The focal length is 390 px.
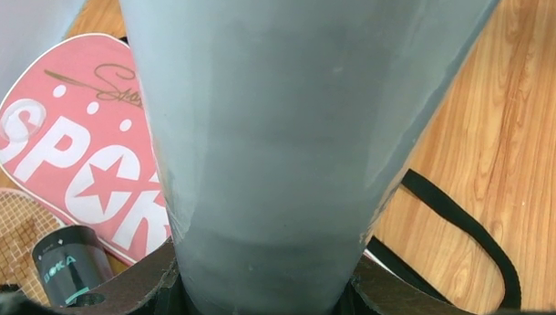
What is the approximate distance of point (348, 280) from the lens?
0.088 metres

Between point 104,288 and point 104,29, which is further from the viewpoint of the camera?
point 104,29

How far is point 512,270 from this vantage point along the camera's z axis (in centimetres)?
31.3

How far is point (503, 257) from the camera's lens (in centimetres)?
32.3

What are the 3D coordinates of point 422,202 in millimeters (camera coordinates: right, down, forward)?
(135, 42, 372)

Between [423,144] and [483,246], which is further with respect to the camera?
[423,144]

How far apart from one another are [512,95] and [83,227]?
45.6 cm

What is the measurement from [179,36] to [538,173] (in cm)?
39.3

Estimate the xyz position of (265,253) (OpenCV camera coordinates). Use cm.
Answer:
(-0.2, 1.7, 6.8)

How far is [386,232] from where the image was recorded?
0.368m

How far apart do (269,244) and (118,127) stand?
19.11 inches

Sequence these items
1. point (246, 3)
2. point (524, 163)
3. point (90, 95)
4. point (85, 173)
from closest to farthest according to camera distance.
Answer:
point (246, 3)
point (524, 163)
point (85, 173)
point (90, 95)

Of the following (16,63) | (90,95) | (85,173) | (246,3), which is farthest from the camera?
(16,63)

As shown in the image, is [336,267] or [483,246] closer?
[336,267]

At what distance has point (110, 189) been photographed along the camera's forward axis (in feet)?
1.530

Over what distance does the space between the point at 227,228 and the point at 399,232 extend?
12.92 inches

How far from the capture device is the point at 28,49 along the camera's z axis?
2.010 feet

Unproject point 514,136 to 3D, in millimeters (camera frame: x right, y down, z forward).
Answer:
(221, -19, 376)

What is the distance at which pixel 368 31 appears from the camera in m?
0.045

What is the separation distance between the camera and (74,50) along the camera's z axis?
0.576 meters

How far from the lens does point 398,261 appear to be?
34.9cm

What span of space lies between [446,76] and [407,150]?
13mm

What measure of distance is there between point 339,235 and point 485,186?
0.345 meters
